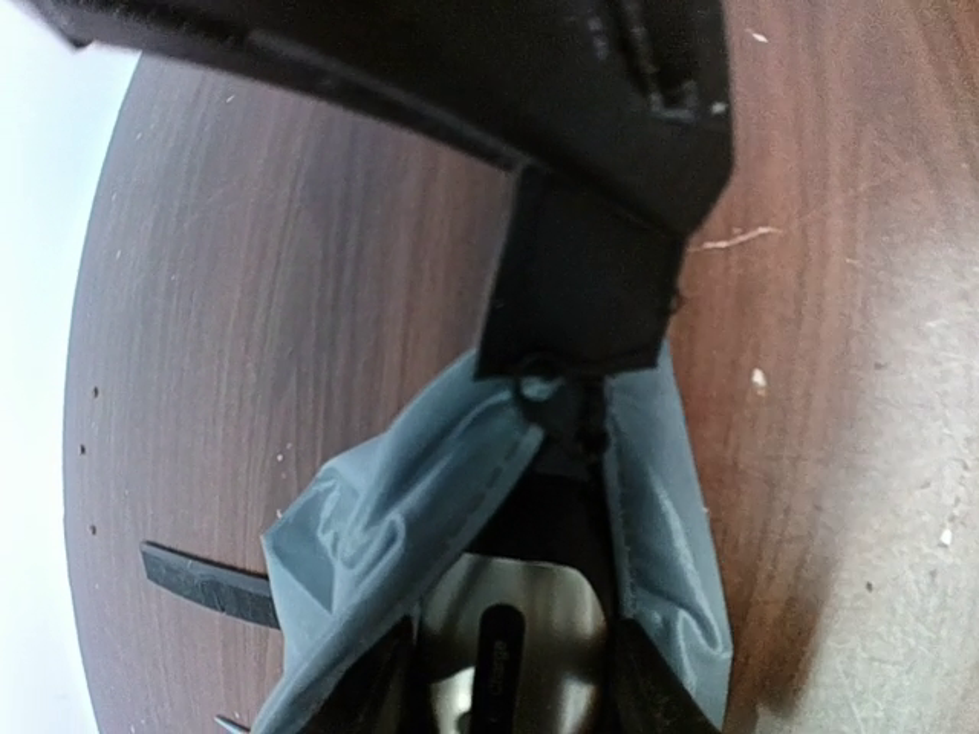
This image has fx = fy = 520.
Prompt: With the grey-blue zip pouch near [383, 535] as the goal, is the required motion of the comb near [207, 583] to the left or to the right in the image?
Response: Right.

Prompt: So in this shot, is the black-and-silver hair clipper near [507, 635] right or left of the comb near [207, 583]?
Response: Right.

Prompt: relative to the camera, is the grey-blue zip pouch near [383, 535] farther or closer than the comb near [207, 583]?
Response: Closer.

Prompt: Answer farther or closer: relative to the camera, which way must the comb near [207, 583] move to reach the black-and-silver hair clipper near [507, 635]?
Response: Closer.

